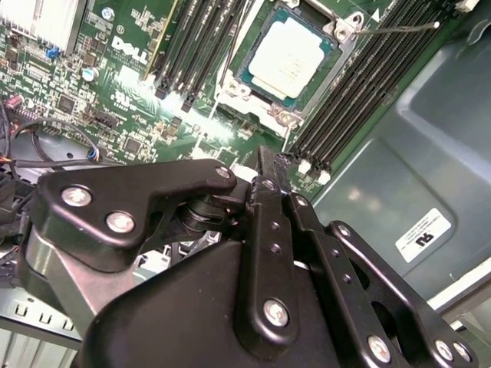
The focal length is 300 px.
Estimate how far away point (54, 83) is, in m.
0.230
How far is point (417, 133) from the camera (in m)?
0.200
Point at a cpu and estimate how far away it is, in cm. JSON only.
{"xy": [287, 57], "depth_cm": 21.2}
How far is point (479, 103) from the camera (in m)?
0.172
